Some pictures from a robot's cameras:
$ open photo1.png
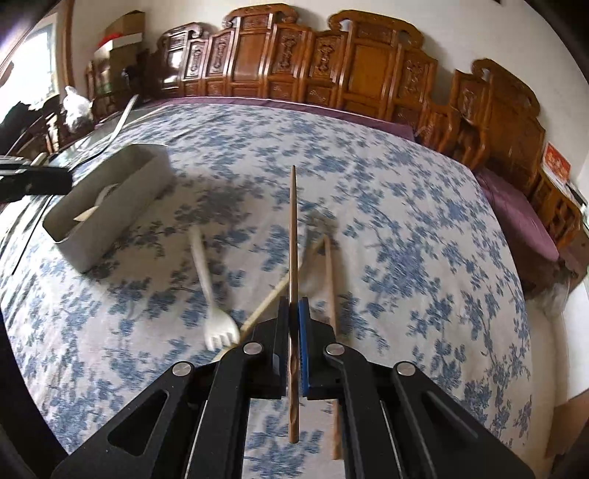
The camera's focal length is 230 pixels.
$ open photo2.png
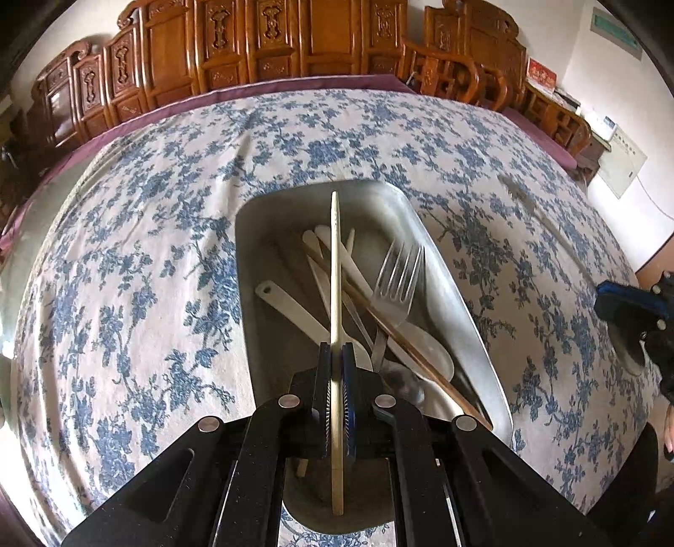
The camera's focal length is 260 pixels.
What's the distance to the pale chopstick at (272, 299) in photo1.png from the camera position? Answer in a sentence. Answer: I'd say 18.5 centimetres.
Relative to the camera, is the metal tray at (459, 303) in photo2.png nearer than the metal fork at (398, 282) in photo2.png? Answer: yes
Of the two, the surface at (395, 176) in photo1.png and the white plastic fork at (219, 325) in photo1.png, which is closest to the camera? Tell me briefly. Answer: The white plastic fork at (219, 325) in photo1.png, it seems.
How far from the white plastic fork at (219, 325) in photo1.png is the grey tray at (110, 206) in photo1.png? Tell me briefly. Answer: Roughly 18.5 centimetres.
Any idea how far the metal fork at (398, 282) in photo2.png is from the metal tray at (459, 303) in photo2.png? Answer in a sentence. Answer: It comes to 4.7 centimetres.
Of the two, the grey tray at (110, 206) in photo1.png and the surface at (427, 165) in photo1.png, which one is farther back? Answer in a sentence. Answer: The surface at (427, 165) in photo1.png is further.
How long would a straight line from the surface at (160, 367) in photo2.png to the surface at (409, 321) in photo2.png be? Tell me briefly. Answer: Estimated: 18.9 centimetres.
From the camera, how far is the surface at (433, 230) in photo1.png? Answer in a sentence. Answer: The depth is 26.3 centimetres.
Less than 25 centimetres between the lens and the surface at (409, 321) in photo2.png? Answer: yes
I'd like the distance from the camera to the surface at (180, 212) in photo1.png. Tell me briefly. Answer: About 25.1 centimetres from the camera.
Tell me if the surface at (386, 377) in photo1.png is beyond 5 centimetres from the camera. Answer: yes
